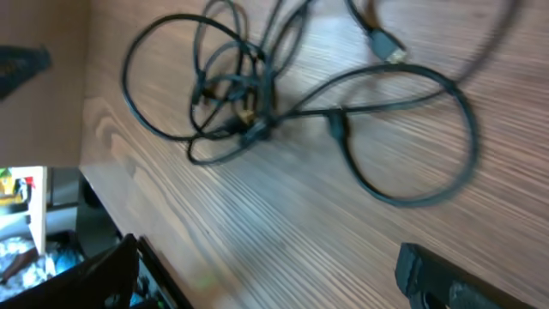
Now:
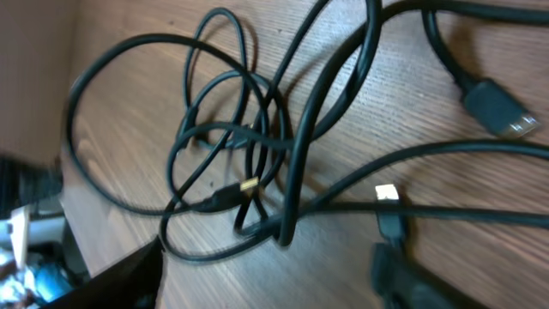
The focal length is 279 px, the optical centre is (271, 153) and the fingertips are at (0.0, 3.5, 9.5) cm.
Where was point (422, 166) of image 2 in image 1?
[350, 88]
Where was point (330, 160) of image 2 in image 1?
[297, 93]
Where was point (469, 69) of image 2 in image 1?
[372, 24]
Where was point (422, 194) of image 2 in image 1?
[352, 105]
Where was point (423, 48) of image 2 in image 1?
[348, 14]
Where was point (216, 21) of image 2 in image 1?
[216, 6]
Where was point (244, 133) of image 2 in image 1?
[241, 80]
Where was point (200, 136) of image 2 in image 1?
[209, 95]
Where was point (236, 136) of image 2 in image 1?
[235, 90]
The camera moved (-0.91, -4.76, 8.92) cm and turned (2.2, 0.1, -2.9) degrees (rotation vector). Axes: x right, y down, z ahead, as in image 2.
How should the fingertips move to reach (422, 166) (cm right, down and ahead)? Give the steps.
Same point in image 1: (350, 88)
Lens distortion: small
With the camera's turn undone = (350, 88) rotated by (-2.2, -0.1, 2.9) degrees = (352, 103)
Shift in x = 352 - 422 = -70 px
Pixels from centre = 352 - 271 = 81 px
Depth = (focal length · move right - pixels from centre · move ahead) / shift = (279 · (-0.91) - 81 · 8.92) / (-70) = (-253.89 - 722.52) / (-70) = -976.41 / (-70) = 13.9 cm
Right of the camera = (x - centre x) · depth / focal length = (422 - 271) · 13.9 / 279 = 7.5 cm
Down from the camera = (y - centre y) · depth / focal length = (166 - 153) · 13.9 / 279 = 0.6 cm
From the fingertips = (right, down, depth) - fingertips = (7.5, 0.6, 13.9) - (0.0, 3.5, 9.5) = (7.5, -2.9, 4.4) cm
Between the fingers? no
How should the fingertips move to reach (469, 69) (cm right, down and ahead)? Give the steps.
Same point in image 1: (372, 24)
Lens distortion: small
With the camera's turn undone = (372, 24) rotated by (-2.2, -0.1, 2.9) degrees = (376, 42)
Shift in x = 376 - 469 = -93 px
Pixels from centre = 376 - 271 = 105 px
Depth = (focal length · move right - pixels from centre · move ahead) / shift = (279 · (-0.91) - 105 · 8.92) / (-93) = (-253.89 - 936.6) / (-93) = -1190.49 / (-93) = 12.8 cm
Right of the camera = (x - centre x) · depth / focal length = (469 - 271) · 12.8 / 279 = 9.1 cm
Down from the camera = (y - centre y) · depth / focal length = (69 - 153) · 12.8 / 279 = -3.9 cm
From the fingertips = (right, down, depth) - fingertips = (9.1, -3.9, 12.8) - (0.0, 3.5, 9.5) = (9.1, -7.4, 3.3) cm
Between the fingers? no
